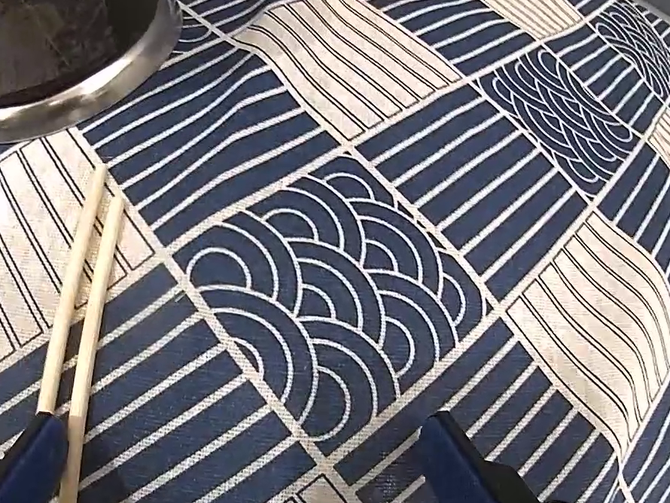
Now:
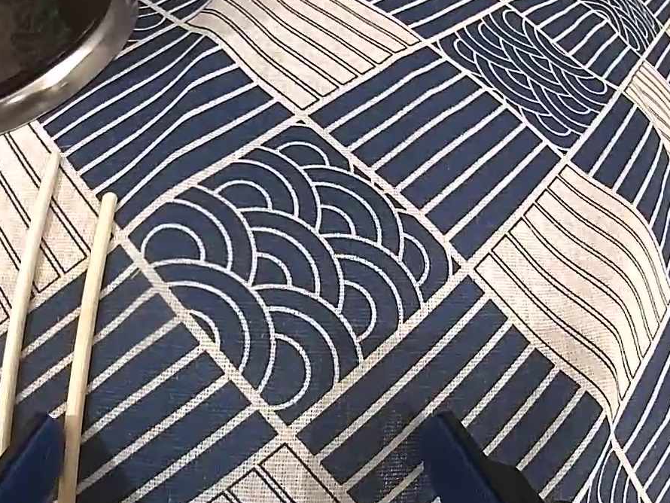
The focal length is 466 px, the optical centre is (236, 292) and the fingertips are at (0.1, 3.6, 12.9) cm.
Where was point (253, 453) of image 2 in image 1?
[291, 482]
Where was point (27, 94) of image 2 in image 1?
[66, 98]
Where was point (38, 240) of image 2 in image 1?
[81, 257]
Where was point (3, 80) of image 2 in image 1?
[42, 82]
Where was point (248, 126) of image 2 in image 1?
[296, 153]
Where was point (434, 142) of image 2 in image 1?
[474, 183]
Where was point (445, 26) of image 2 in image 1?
[484, 64]
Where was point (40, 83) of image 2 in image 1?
[80, 88]
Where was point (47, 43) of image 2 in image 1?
[91, 47]
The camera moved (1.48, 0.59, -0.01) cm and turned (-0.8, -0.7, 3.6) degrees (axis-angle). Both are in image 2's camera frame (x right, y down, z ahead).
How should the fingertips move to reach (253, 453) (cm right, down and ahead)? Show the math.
In image 1: (291, 482)
Lens distortion: too large to triangulate
Depth ≈ 11.5 cm
Right of the camera ≈ 0.4 cm
Down from the camera ≈ 4.2 cm
Offset = (right, down, depth) - fingertips = (0.4, 4.2, 11.5) - (0.1, 3.6, 12.9) = (0.3, 0.6, -1.4) cm
Would the fingertips close on that exact spot? yes
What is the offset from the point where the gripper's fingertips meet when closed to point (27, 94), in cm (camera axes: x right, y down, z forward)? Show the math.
In image 1: (66, 98)
Lens distortion: too large to triangulate
Depth ≈ 15.1 cm
Right of the camera ≈ -7.9 cm
Down from the camera ≈ -7.4 cm
Offset = (right, down, depth) - fingertips = (-7.9, -7.4, 15.1) - (0.1, 3.6, 12.9) = (-8.0, -11.0, 2.2) cm
Would the fingertips close on that exact spot? no
